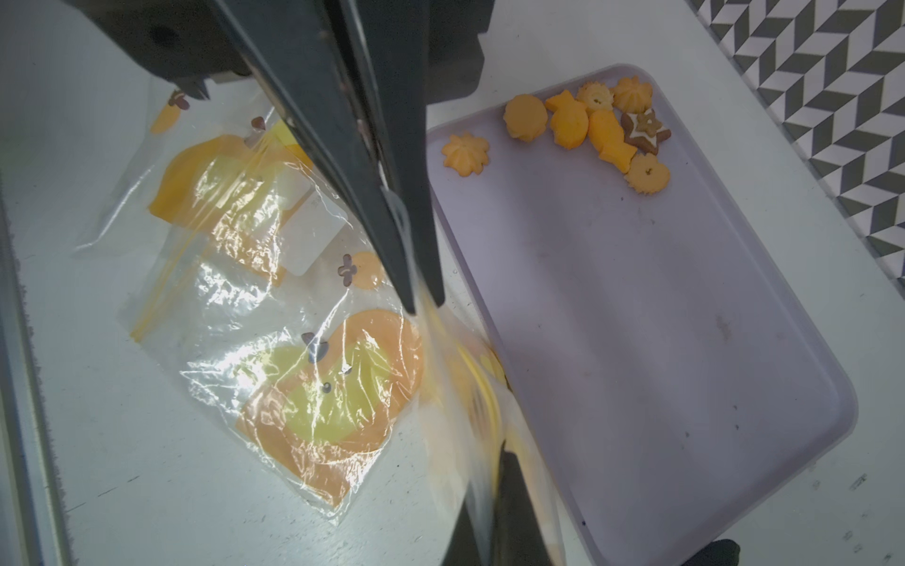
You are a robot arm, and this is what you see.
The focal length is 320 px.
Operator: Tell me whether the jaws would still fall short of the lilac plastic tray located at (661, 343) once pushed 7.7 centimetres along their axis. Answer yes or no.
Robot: yes
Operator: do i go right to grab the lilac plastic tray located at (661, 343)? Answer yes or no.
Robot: yes
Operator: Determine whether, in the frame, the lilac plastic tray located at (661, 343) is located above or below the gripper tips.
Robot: above
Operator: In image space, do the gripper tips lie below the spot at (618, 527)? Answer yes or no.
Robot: no
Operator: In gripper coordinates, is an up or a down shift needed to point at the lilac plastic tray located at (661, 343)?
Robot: down
